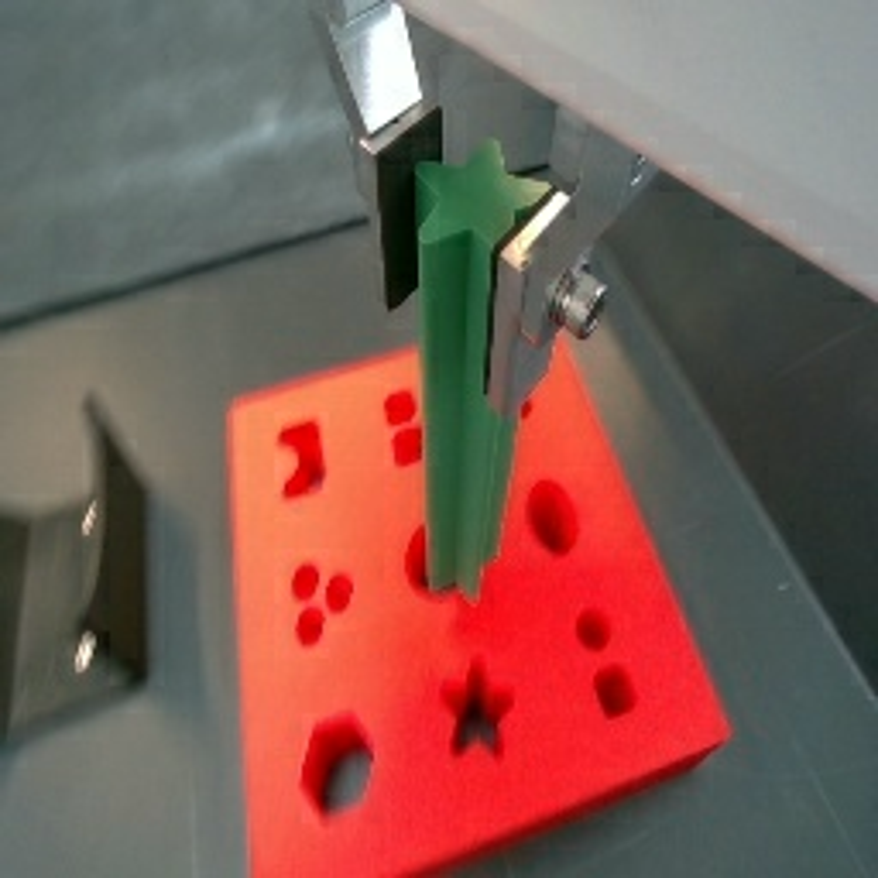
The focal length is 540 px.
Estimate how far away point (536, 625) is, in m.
0.281
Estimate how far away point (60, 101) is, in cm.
44.9
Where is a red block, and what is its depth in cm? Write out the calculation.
Position in the image: (577, 680)
Opposite edges: (242, 659), (649, 546)
Span in pixels = sqrt((649 - 242)**2 + (659 - 546)**2) = 422 px
Actual span ~ 22.5 cm
Distance from the camera = focal length * actual span / span in pixels = 540 * 22.5 / 422 = 28.8 cm
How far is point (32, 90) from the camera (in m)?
0.443
